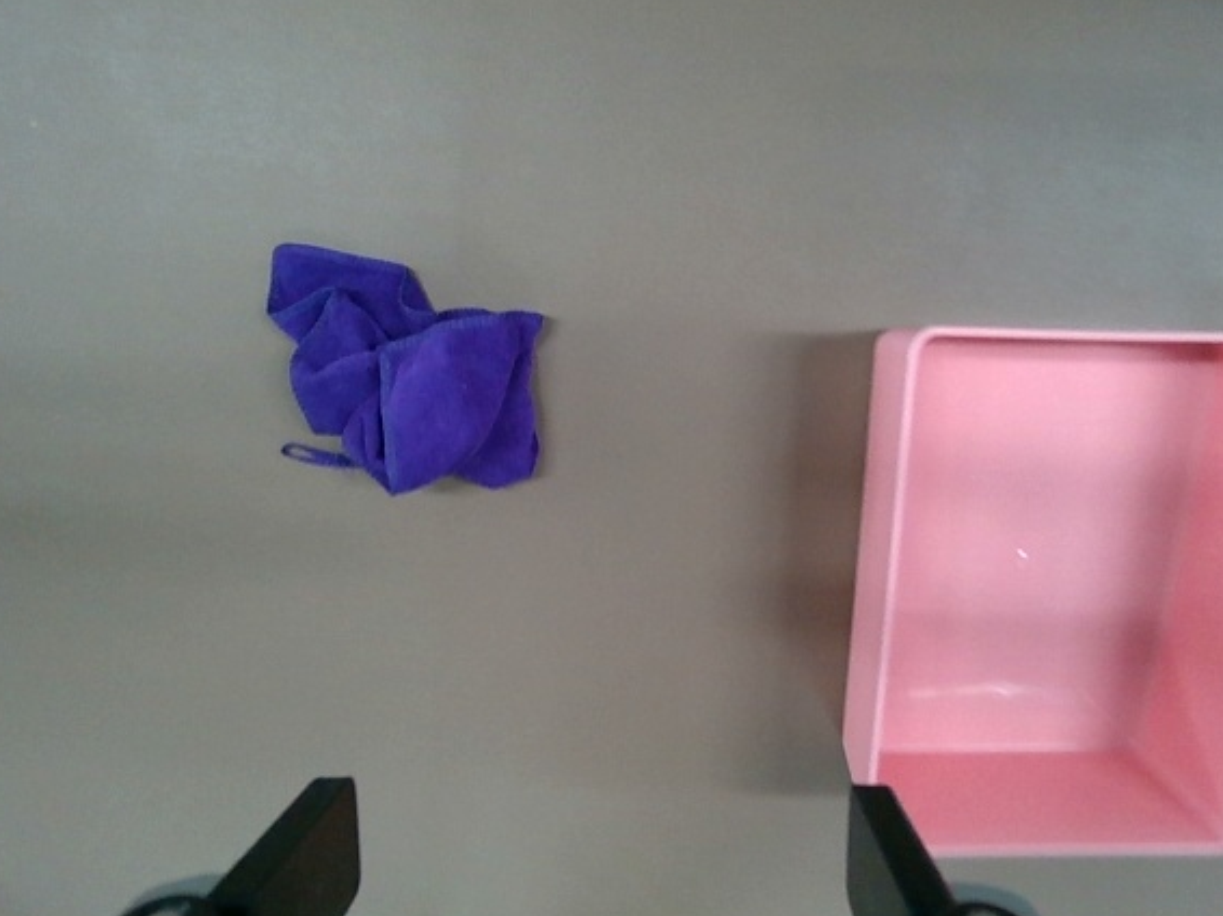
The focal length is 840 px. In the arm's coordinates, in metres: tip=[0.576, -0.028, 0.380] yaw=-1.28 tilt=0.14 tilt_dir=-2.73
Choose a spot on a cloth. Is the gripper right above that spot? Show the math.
Cloth: pixel (424, 389)
Spot straight below the gripper: (633, 439)
Offset right in the image ≈ -0.119 m
Offset up in the image ≈ 0.040 m
Image right, in the arm's axes = (cos(yaw), sin(yaw)) = (cos(-1.28), sin(-1.28)) = (0.287, -0.958)
Image up, in the arm's axes = (-sin(yaw), cos(yaw)) = (0.958, 0.287)
Move = offset right * image right + offset up * image up = -0.119 * (0.287, -0.958) + 0.040 * (0.958, 0.287) = (0.004, 0.125) m
New position = tip + move = (0.576, -0.028) + (0.004, 0.125) = (0.580, 0.097) m
Length of the move = sqrt(0.004^2 + 0.125^2) = 0.125 m
Lined up (within 0.02 m)? 0.125 >= 0.02, so no
